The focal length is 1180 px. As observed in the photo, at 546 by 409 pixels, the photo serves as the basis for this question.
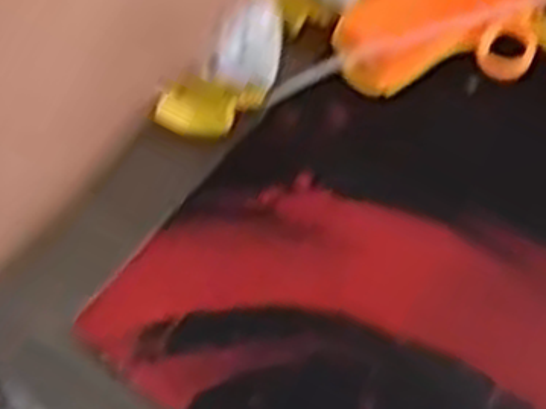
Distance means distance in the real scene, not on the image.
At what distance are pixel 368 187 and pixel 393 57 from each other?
57 millimetres

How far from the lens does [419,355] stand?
1.542 feet

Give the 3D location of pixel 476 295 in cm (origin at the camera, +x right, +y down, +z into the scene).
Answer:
(8.5, 3.8, 48.9)

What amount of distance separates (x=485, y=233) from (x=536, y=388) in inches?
2.72

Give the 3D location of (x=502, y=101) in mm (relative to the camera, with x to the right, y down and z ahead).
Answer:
(100, -45, 505)

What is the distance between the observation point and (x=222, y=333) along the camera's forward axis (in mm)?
480

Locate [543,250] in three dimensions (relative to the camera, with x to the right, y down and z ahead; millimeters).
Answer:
(114, 19, 490)

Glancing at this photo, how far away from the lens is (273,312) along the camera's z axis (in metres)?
0.49

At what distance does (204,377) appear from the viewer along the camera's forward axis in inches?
18.54

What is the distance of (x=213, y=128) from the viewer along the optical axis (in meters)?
0.51

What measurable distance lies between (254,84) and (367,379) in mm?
136

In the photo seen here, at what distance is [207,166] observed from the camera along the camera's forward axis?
50.9cm

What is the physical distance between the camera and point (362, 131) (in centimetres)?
50.8

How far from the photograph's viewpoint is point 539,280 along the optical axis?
1.599 ft

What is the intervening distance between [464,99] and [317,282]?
10.2cm

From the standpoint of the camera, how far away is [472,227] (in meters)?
0.50

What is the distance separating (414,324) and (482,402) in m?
0.05
